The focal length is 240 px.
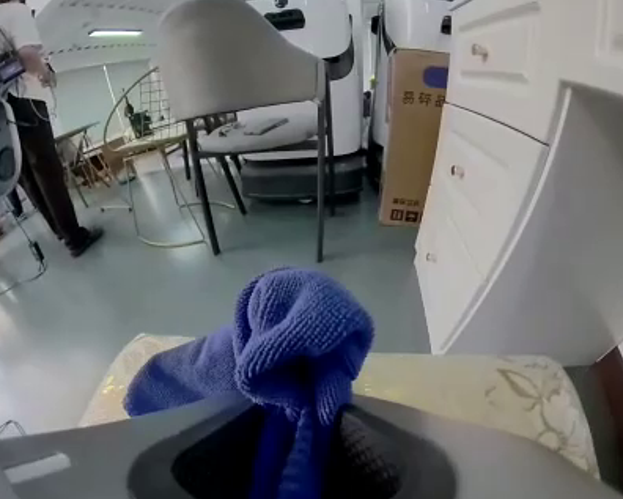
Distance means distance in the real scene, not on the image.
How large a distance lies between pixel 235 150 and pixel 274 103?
22.3cm

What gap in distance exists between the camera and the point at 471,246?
15.65 inches

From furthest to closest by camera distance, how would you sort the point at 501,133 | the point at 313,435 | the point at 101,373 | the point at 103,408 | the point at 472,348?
the point at 101,373
the point at 472,348
the point at 501,133
the point at 103,408
the point at 313,435

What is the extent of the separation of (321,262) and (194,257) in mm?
542

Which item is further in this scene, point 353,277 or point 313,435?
point 353,277

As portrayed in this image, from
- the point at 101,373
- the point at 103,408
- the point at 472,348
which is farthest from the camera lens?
the point at 101,373

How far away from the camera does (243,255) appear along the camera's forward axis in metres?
0.93

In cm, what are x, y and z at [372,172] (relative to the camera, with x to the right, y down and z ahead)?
(34.6, -44.1, 132.8)

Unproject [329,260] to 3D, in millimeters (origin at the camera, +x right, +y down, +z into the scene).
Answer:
(67, 40, 871)

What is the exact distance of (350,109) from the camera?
1.02 m

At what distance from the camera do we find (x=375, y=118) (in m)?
1.22

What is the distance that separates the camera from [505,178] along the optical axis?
292 millimetres

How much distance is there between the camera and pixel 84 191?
7.211 feet

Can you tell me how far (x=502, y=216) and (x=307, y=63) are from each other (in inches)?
21.72

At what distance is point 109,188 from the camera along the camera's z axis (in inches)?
80.79

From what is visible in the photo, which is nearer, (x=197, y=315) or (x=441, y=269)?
(x=441, y=269)

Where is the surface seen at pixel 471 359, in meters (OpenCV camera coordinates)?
(0.100, 0.066, 0.124)

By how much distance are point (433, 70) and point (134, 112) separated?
629.4 cm

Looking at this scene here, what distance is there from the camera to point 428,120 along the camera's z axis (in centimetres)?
74.6

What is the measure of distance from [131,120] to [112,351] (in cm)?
613.6

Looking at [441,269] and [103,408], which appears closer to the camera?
[103,408]

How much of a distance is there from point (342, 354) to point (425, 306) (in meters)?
0.67

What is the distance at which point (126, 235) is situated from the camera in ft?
3.83
